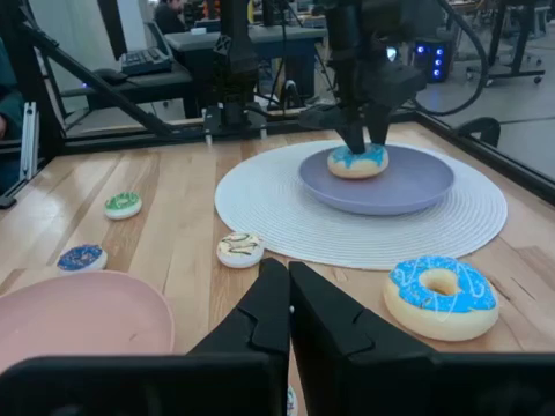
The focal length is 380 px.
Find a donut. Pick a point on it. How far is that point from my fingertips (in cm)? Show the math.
Where the fingertips would meet: pixel (287, 274), depth ~ 10.9 cm
Donut: pixel (357, 162), depth ~ 50.8 cm
Forward = object depth - fingertip depth = 50.8 - 10.9 = 39.9 cm
Right of the fingertips ~ 13.3 cm
Down from the fingertips ~ -8.3 cm
Straight-line distance = sqrt(forward**2 + right**2 + down**2) = sqrt(39.9**2 + 13.3**2 + (-8.3)**2) = 42.9 cm
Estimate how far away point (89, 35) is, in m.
3.882
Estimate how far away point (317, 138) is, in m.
0.714
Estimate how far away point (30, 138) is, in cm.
66.5
